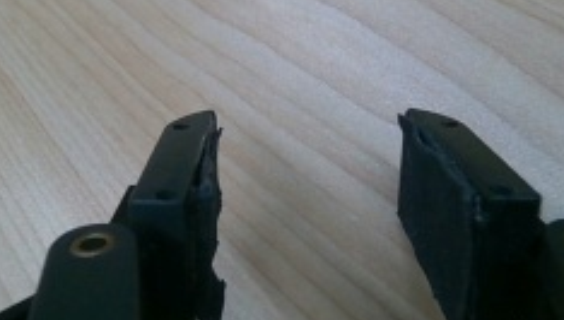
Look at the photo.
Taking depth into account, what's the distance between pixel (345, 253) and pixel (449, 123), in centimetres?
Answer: 3.8 cm
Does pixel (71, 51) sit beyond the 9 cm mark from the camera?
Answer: Yes.
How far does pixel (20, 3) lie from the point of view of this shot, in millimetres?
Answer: Somewhere near 161 mm.
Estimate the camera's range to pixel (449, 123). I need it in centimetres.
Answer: Its depth is about 8.8 cm.
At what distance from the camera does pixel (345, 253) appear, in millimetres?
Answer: About 112 mm.
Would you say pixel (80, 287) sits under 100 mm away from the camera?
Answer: Yes.
